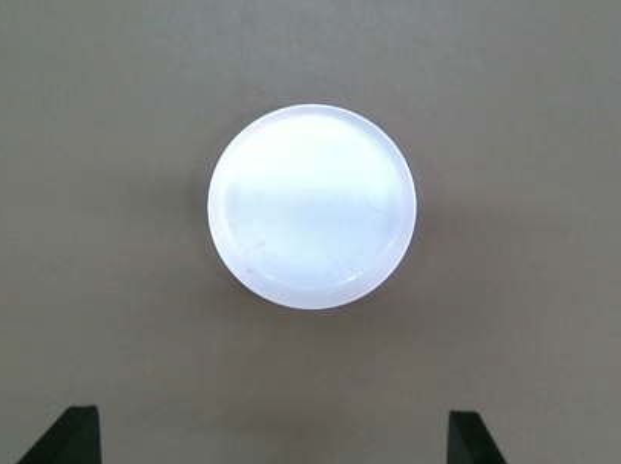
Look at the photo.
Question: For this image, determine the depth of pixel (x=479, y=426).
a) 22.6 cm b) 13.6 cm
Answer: b) 13.6 cm

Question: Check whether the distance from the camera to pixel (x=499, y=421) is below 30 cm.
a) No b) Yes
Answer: a) No

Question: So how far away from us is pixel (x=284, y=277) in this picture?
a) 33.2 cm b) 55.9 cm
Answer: b) 55.9 cm

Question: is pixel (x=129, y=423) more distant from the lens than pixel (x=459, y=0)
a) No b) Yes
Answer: b) Yes

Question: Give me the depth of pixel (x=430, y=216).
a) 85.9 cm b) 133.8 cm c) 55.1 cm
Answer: c) 55.1 cm

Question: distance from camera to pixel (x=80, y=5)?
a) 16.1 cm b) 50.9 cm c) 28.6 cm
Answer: b) 50.9 cm

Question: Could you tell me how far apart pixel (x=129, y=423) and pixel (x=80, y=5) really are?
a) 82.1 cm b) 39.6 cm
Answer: b) 39.6 cm

